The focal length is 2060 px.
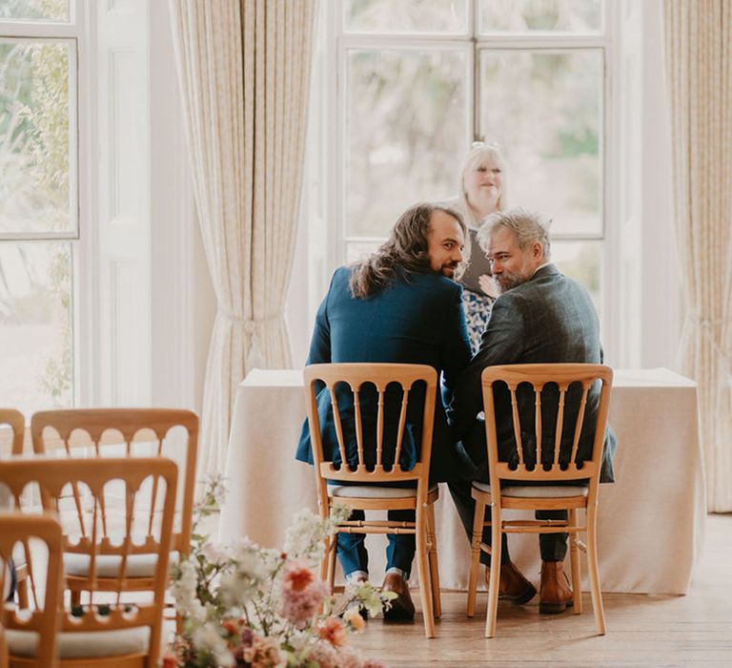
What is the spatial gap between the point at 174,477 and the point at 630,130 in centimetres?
697

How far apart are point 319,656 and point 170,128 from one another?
568cm

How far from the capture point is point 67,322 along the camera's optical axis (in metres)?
10.3

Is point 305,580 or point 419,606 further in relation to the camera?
point 419,606

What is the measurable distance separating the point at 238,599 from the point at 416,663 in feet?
6.61

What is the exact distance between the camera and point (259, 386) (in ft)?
23.9

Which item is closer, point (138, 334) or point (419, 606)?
point (419, 606)

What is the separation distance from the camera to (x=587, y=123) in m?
10.7

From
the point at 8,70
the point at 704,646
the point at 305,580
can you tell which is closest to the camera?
the point at 305,580

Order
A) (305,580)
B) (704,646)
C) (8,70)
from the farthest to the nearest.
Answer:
(8,70) → (704,646) → (305,580)

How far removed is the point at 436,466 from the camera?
6755 mm

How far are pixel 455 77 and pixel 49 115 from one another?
84.6 inches

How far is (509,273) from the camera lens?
6.90 metres

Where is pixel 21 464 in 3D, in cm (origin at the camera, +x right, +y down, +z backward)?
(-63, 24, -374)

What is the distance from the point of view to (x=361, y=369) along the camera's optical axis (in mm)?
6281

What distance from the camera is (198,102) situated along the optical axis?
9.60 metres

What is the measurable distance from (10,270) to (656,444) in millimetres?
3976

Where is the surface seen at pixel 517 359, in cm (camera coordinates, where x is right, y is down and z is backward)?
(49, 8, -673)

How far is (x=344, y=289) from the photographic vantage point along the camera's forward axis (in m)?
6.83

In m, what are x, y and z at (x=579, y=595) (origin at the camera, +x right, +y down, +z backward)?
(0.72, 0.89, -6.99)

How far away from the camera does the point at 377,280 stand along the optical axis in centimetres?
675

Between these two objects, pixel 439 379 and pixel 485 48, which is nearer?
pixel 439 379

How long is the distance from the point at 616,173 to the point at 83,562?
6.29m
